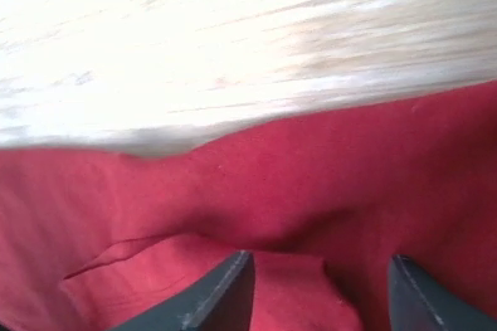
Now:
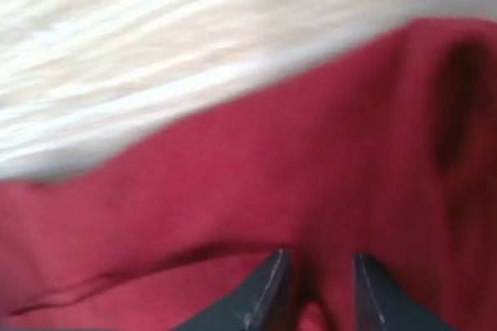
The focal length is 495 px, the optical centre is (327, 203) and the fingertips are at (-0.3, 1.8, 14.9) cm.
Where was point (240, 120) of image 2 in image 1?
[345, 129]
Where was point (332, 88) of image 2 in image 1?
[457, 113]
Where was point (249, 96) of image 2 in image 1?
[357, 107]
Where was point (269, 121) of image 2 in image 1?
[377, 135]
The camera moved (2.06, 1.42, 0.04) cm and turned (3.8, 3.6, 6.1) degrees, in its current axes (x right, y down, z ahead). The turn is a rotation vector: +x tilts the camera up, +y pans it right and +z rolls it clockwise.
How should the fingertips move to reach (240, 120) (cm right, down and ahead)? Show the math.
Match in image 1: (345, 129)
Lens distortion: small
With the camera's turn undone = (345, 129) rotated by (-3.8, -3.6, -6.1) degrees = (308, 162)
Shift in x = 308 - 240 = 68 px
Pixels from centre = 308 - 327 = -19 px
Depth = (focal length · move right - pixels from centre · move ahead) / shift = (495 · 2.06 - (-19) · 0.04) / 68 = (1019.7 - (-0.76)) / 68 = 1020.46 / 68 = 15.0 cm
Right of the camera = (x - centre x) · depth / focal length = (240 - 327) · 15.0 / 495 = -2.6 cm
Down from the camera = (y - centre y) · depth / focal length = (120 - 203) · 15.0 / 495 = -2.5 cm
Offset = (right, down, depth) - fingertips = (-2.6, -2.5, 15.0) - (-0.3, 1.8, 14.9) = (-2.3, -4.3, 0.1) cm
Would the fingertips close on that exact spot? no
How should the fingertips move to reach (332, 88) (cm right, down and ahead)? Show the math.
Match in image 1: (457, 113)
Lens distortion: small
With the camera's turn undone = (457, 113) rotated by (-3.8, -3.6, -6.1) degrees = (415, 136)
Shift in x = 415 - 332 = 83 px
Pixels from centre = 415 - 327 = 88 px
Depth = (focal length · move right - pixels from centre · move ahead) / shift = (495 · 2.06 - 88 · 0.04) / 83 = (1019.7 - 3.52) / 83 = 1016.18 / 83 = 12.2 cm
Right of the camera = (x - centre x) · depth / focal length = (332 - 327) · 12.2 / 495 = 0.1 cm
Down from the camera = (y - centre y) · depth / focal length = (88 - 203) · 12.2 / 495 = -2.8 cm
Offset = (right, down, depth) - fingertips = (0.1, -2.8, 12.2) - (-0.3, 1.8, 14.9) = (0.4, -4.6, -2.7) cm
Would the fingertips close on that exact spot? no
